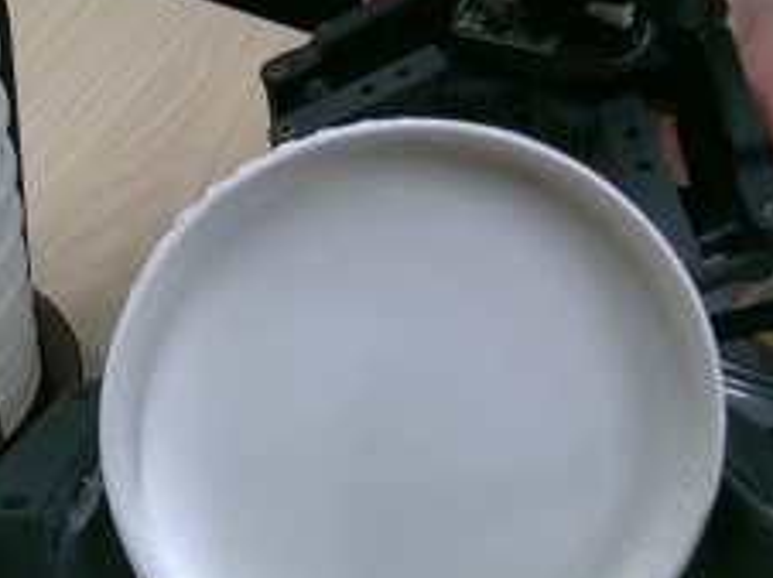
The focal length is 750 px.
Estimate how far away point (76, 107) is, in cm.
36.1
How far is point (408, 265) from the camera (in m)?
0.073
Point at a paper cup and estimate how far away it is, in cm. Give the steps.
Location: (412, 398)
Endpoints: (105, 450), (718, 394)
Apparent size = √((718 - 105)² + (450 - 394)²) = 616 px
Real size ≈ 6.0 cm
Distance from the camera = focal length · real size / apparent size = 750 · 6.0 / 616 = 7.3 cm
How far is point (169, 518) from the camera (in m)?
0.075
